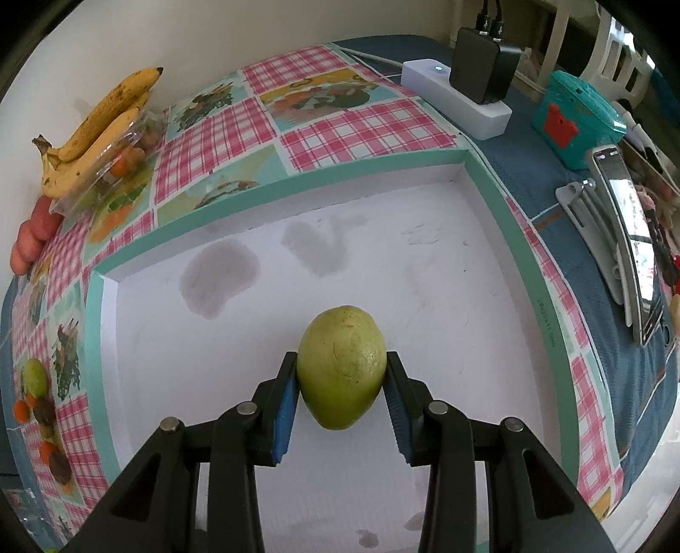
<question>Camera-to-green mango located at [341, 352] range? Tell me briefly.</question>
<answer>9.5 centimetres from the camera.</answer>
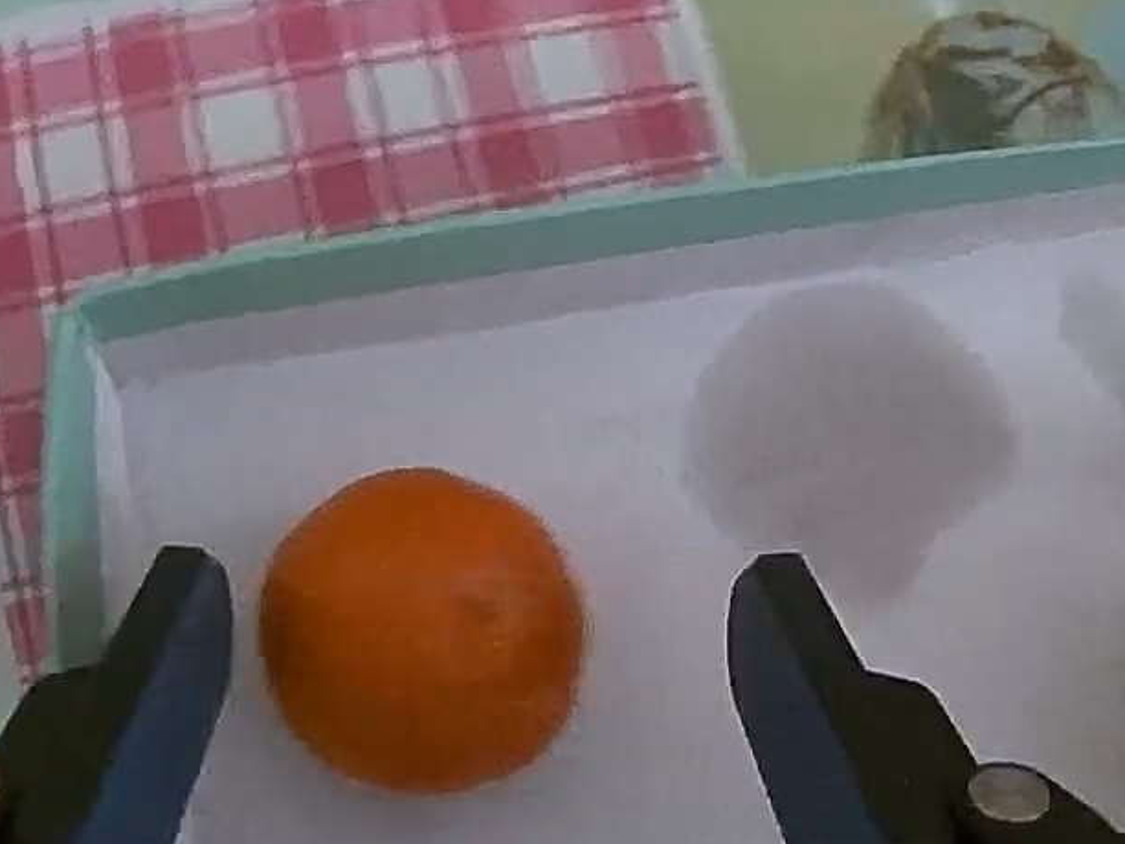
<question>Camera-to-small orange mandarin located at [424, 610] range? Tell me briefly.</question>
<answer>11.7 centimetres from the camera.</answer>
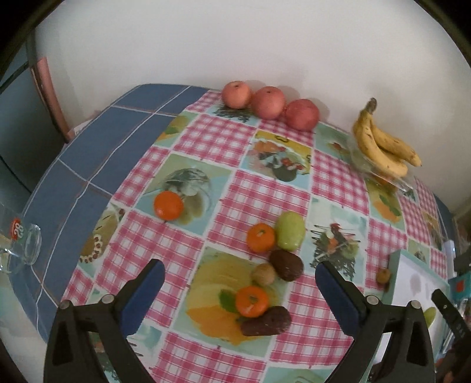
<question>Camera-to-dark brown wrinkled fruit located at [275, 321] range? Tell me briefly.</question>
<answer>15.9 centimetres from the camera.</answer>
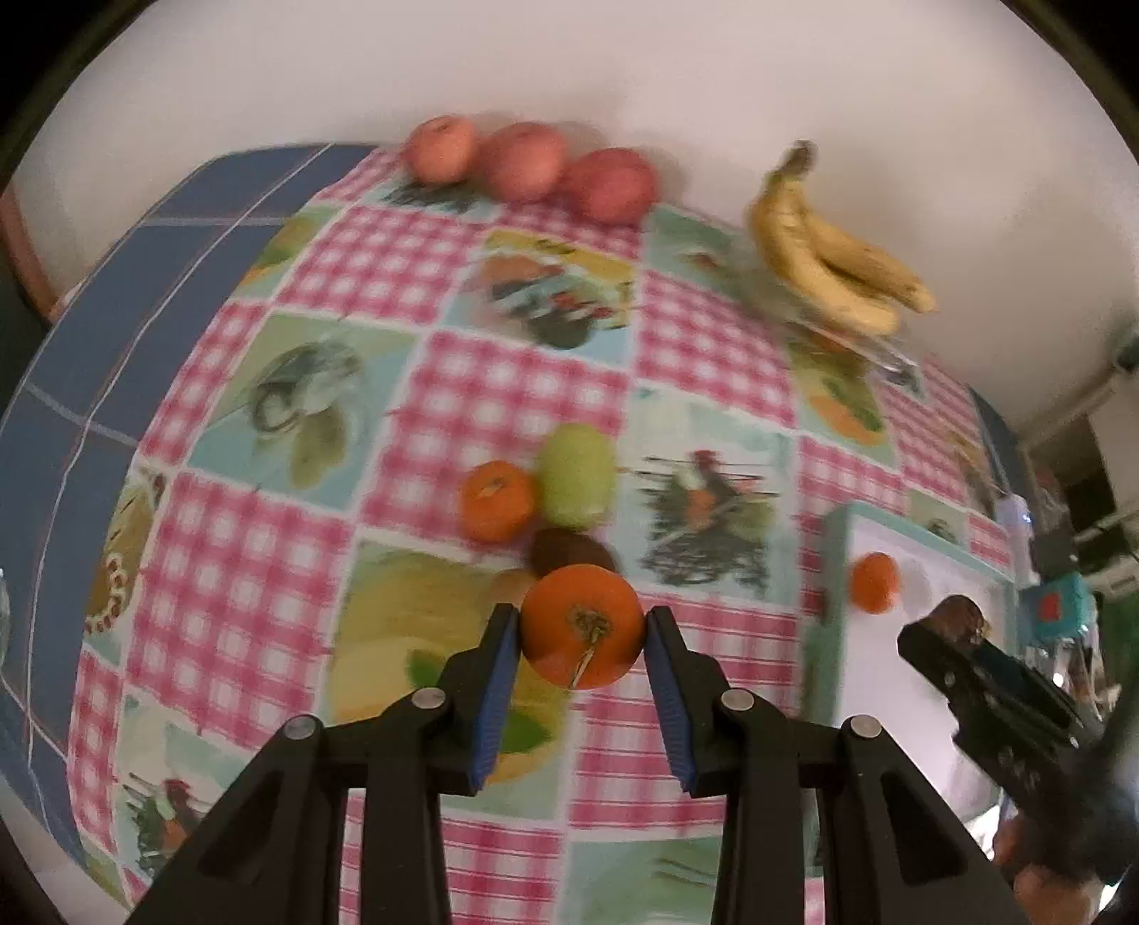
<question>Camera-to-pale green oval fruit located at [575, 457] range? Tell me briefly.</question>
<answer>19.0 centimetres from the camera.</answer>
